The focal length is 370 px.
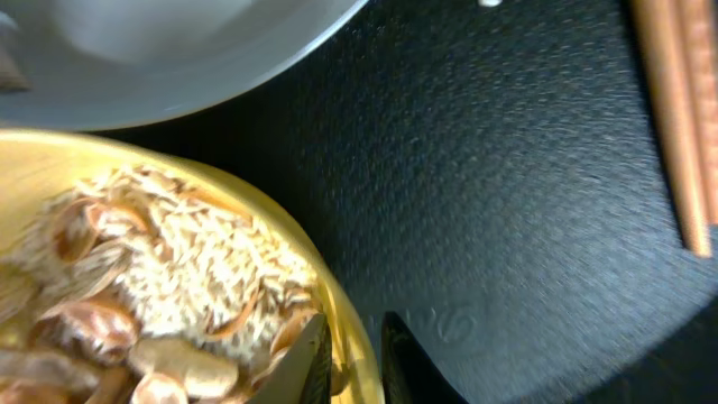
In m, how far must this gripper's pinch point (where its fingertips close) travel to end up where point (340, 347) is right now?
0.006

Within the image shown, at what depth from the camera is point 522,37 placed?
100 millimetres

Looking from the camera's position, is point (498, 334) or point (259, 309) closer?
point (259, 309)

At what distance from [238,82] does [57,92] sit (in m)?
0.043

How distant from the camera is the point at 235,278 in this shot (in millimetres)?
102

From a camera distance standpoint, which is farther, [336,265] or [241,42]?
[336,265]

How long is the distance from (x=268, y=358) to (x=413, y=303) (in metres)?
0.049

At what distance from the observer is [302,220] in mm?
111

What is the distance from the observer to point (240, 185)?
101mm

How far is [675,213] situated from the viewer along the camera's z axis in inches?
4.54

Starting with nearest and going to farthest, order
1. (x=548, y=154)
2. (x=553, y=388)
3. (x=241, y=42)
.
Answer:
(x=241, y=42) → (x=548, y=154) → (x=553, y=388)

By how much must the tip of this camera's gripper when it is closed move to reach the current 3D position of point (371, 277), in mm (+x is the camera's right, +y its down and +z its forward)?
(5, -10, 23)

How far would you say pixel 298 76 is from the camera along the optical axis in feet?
0.328

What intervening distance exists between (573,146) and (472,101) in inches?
1.37

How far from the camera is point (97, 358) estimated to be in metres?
0.101

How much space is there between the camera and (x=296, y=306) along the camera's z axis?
0.336ft

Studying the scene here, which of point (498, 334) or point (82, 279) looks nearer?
point (82, 279)

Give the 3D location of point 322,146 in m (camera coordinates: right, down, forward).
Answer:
(-0.011, -0.016, 0.105)

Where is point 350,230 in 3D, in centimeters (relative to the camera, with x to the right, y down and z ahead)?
(-0.3, 0.8, 11.3)

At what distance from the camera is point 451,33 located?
0.325 feet

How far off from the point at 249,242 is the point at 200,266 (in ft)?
0.051

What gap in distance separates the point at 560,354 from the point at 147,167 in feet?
0.481

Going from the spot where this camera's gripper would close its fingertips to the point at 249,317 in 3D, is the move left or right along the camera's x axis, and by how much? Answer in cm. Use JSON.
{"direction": "left", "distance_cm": 3.1}

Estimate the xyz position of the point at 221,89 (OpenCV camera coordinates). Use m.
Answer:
(-0.034, -0.028, 0.089)

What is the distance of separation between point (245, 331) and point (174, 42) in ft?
0.263

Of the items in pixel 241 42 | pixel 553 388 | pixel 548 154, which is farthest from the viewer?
pixel 553 388

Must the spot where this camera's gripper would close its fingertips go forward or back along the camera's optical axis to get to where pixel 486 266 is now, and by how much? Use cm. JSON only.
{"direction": "forward", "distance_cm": 2.4}
